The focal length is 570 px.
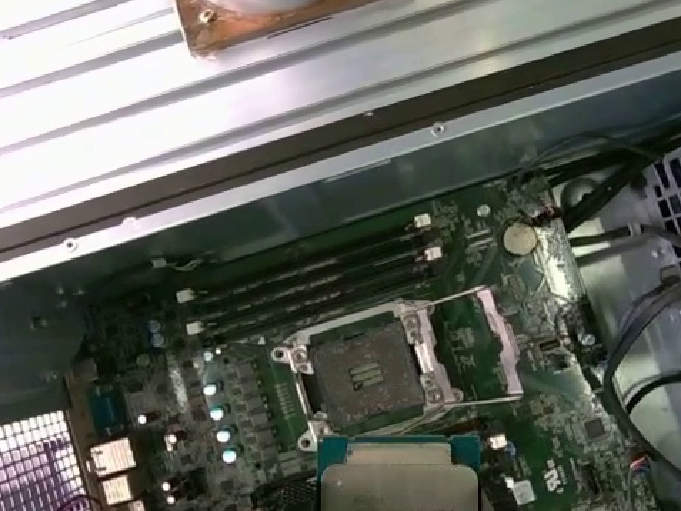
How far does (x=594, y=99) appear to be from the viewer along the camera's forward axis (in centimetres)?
20.9

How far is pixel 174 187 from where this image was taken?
0.21 meters

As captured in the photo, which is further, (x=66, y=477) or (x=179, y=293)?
(x=179, y=293)

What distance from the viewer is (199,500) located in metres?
0.34

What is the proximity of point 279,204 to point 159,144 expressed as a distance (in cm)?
15.9

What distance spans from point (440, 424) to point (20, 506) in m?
0.22

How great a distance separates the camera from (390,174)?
0.27 metres

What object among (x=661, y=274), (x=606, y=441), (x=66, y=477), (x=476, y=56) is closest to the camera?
(x=66, y=477)

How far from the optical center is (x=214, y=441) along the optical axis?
340 mm

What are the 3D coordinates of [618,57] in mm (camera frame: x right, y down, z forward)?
(100, -71, 201)

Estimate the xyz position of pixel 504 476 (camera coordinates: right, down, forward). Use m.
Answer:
(0.097, 0.130, 0.324)

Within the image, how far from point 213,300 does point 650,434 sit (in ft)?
0.93

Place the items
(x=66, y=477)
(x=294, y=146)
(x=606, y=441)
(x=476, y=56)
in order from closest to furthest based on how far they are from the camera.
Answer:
1. (x=294, y=146)
2. (x=66, y=477)
3. (x=606, y=441)
4. (x=476, y=56)

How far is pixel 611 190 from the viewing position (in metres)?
0.35

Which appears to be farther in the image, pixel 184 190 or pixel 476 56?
pixel 476 56

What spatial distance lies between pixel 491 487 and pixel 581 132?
8.35 inches

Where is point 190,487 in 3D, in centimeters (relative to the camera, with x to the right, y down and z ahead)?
(-8.9, 13.7, 33.2)

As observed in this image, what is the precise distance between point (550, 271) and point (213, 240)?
20.0 centimetres

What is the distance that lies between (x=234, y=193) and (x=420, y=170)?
0.10 m

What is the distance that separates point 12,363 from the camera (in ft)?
0.82

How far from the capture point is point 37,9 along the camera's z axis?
401mm

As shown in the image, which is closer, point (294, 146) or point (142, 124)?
point (294, 146)

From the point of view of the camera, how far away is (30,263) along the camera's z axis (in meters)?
0.21
